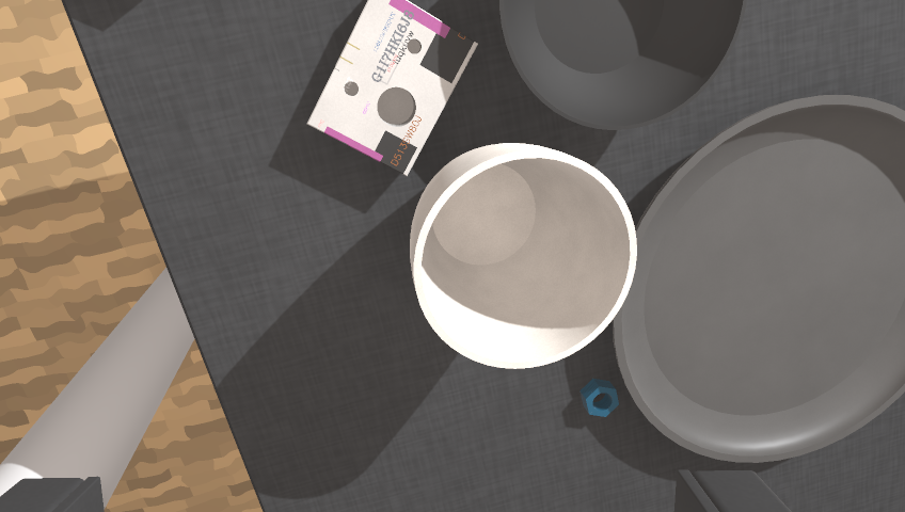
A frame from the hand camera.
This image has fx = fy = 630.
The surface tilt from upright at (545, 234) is 20°.
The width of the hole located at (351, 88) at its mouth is 0.7 cm.
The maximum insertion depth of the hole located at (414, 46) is 0.5 cm.
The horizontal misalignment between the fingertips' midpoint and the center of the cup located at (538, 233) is 6.5 cm.
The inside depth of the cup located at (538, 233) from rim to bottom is 8.5 cm.
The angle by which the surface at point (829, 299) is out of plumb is 90°.
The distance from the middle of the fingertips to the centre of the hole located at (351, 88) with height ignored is 6.0 cm.
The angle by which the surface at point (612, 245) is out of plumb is 3°.
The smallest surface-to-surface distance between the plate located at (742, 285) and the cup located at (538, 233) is 3.9 cm.
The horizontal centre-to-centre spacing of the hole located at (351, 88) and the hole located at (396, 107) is 2.2 cm.
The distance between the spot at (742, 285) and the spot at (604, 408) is 11.0 cm.
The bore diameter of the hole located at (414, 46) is 0.7 cm.
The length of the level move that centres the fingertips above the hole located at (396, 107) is 5.4 cm.
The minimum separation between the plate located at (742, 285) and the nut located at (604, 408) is 0.8 cm.
